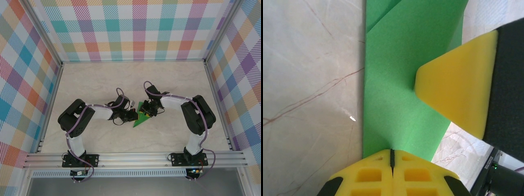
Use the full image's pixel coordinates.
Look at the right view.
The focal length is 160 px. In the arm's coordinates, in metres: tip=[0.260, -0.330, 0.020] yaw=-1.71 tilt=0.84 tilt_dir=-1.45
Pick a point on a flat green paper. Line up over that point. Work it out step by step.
Flat green paper: at (402, 73)
Going straight down, the gripper lands at: (389, 157)
Error right in the image ≈ 0.007 m
Error up in the image ≈ 0.049 m
Image right, in the arm's axes = (cos(yaw), sin(yaw)) = (cos(-1.71), sin(-1.71)) = (-0.139, -0.990)
Image up, in the arm's axes = (-sin(yaw), cos(yaw)) = (0.990, -0.139)
Move = error right × image right + error up × image up = 0.007 × (-0.139, -0.990) + 0.049 × (0.990, -0.139) = (0.048, -0.014) m
New position = tip + move = (0.260, -0.330) + (0.048, -0.014) = (0.308, -0.344) m
Length of the move = √(0.048² + (-0.014)²) = 0.050 m
Already lined up (within 0.02 m)? 0.050 ≥ 0.02, so no
